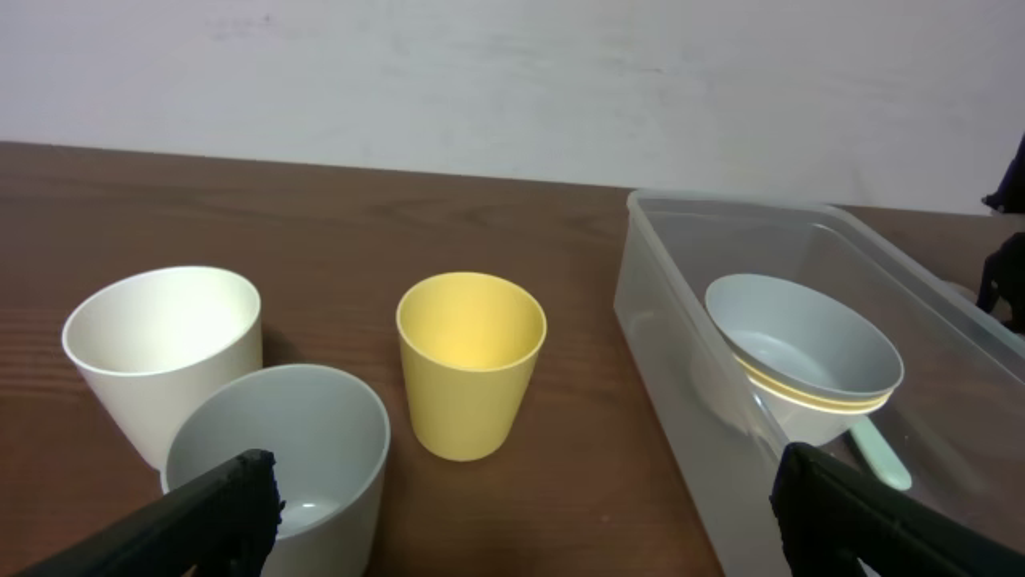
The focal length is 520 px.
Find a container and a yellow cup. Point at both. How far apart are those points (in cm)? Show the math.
Container: pixel (948, 422), depth ≈ 30.9 cm
Yellow cup: pixel (471, 321), depth ≈ 30.2 cm
Difference across the image ≈ 29.2 cm
Depth difference = 30.9 - 30.2 = 0.7 cm
Total distance = √(difference across the image² + depth difference²) = √(29.2² + 0.7²) = 29.2 cm
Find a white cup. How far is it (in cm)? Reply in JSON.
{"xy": [162, 334], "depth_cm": 26.6}
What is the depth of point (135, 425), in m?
0.232
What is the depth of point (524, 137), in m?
0.583
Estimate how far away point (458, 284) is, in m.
0.290
